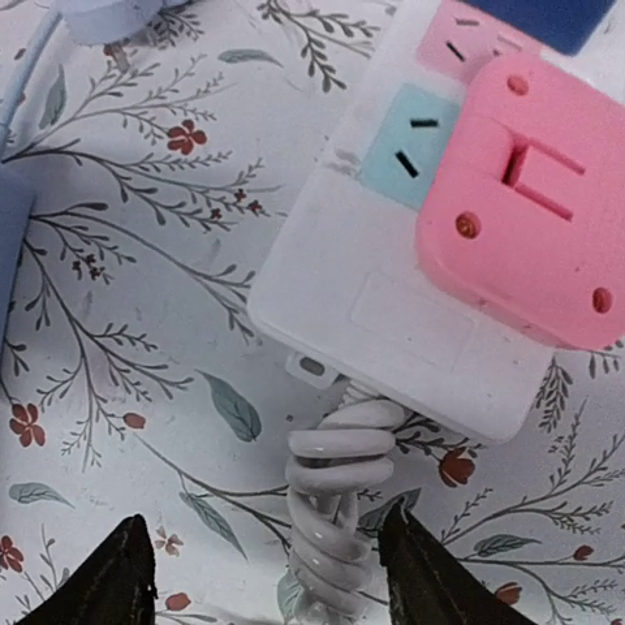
Scanning the camera image from right to left, does the pink adapter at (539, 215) show up later than the gripper? Return JSON.

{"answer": "no"}

After mirroring the image top-to-bottom, on which side of the gripper, right or left, would the pink adapter sit? Return JSON.

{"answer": "right"}

If you cropped rows off the bottom of the photo one at a time, which of the white power strip or the blue cube socket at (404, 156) would disappear first? Return JSON.

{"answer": "the white power strip"}

